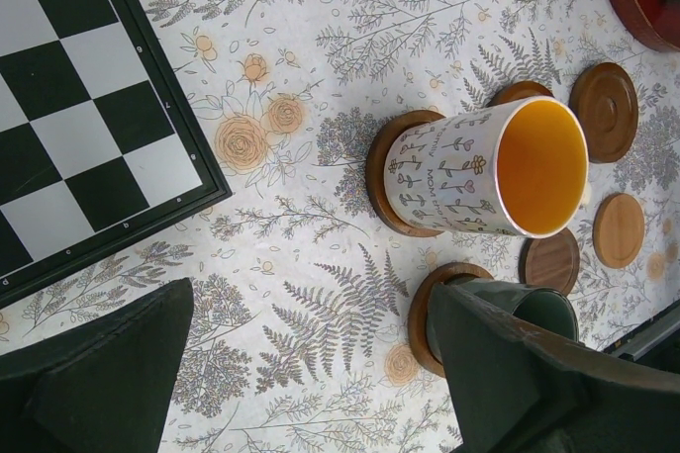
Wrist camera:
Could you estimate how far the dark grey-green mug is from the camera? (in inches)
Answer:
12.9
How far away from the fingertips is the chessboard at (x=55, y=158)? (in inches)
Answer:
7.4
To get my fingers lined up with the dark grey-green mug, which way and how far do I move sideways? (in inches)
Answer:
right by 6.8
